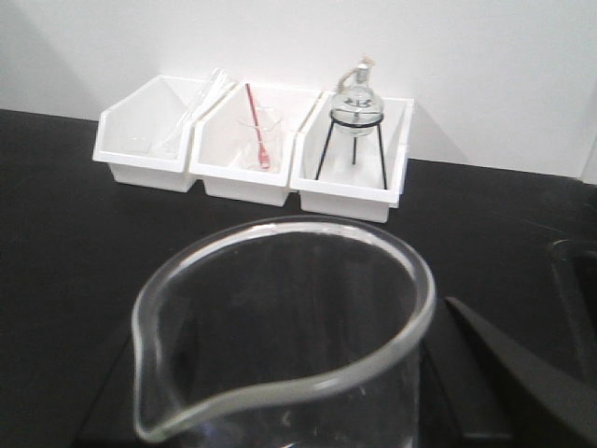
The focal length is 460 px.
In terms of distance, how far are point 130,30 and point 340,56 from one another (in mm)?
384

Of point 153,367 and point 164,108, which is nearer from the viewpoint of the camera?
point 153,367

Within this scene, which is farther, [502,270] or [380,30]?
[380,30]

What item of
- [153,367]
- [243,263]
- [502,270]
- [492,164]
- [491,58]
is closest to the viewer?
[153,367]

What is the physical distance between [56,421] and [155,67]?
87.5 cm

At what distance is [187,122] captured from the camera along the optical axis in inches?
27.63

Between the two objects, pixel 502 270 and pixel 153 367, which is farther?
pixel 502 270

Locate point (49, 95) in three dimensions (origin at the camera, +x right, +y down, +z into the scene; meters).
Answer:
(-0.512, -0.233, 0.958)

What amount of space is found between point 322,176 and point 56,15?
0.578 m

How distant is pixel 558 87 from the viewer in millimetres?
712

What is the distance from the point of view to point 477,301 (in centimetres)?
55.3

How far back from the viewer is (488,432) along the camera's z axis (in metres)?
0.071

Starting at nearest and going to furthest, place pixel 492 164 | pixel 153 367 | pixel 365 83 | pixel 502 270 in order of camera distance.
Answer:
1. pixel 153 367
2. pixel 502 270
3. pixel 365 83
4. pixel 492 164

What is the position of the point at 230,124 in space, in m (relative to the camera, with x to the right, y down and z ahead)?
(-0.110, -0.138, 0.755)

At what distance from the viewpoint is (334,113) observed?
67.2 centimetres

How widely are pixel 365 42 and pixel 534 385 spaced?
738 millimetres

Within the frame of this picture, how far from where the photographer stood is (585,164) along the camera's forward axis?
2.513 feet

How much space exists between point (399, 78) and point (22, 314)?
632 mm

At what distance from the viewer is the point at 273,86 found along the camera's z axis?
824 mm

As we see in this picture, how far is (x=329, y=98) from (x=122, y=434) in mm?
760

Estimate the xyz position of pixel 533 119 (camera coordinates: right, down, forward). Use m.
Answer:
(0.378, -0.144, 0.748)

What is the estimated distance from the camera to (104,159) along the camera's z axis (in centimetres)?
71.3

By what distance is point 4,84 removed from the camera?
0.970 m
